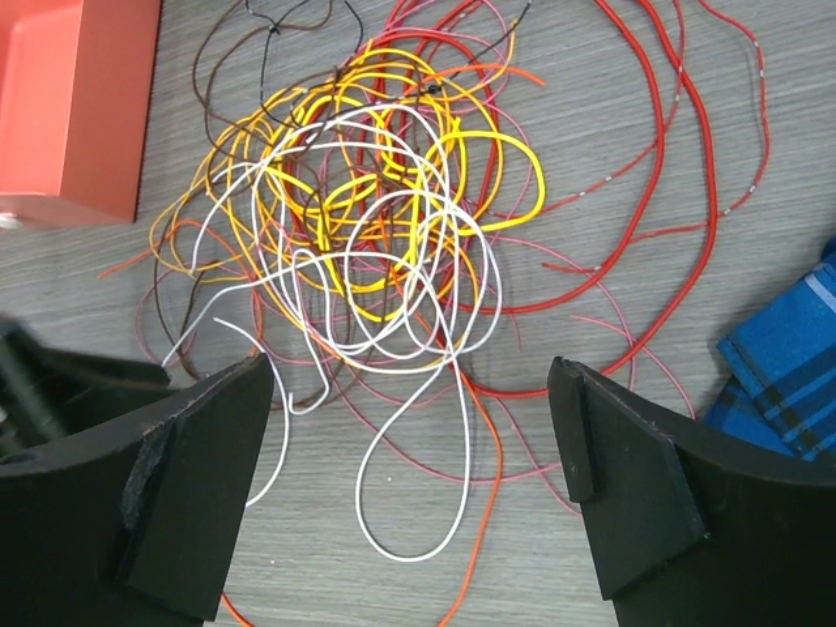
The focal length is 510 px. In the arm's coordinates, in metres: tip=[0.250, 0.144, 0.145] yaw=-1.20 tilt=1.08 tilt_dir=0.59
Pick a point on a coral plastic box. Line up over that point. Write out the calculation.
Coral plastic box: pixel (76, 58)
Spot straight below the gripper: (509, 386)
Error right in the image ~ -0.264 m
Error up in the image ~ 0.212 m
Image right, in the arm's axes = (cos(yaw), sin(yaw)) = (cos(-1.20), sin(-1.20)) = (0.362, -0.932)
Image up, in the arm's axes = (-sin(yaw), cos(yaw)) = (0.932, 0.362)
Move = error right * image right + error up * image up = -0.264 * (0.362, -0.932) + 0.212 * (0.932, 0.362) = (0.102, 0.323) m
New position = tip + move = (0.250, 0.144) + (0.102, 0.323) = (0.352, 0.467) m
Distance to move = sqrt(0.102**2 + 0.323**2) = 0.339 m
Lined up before the move (within 0.02 m)? 0.339 >= 0.02, so no
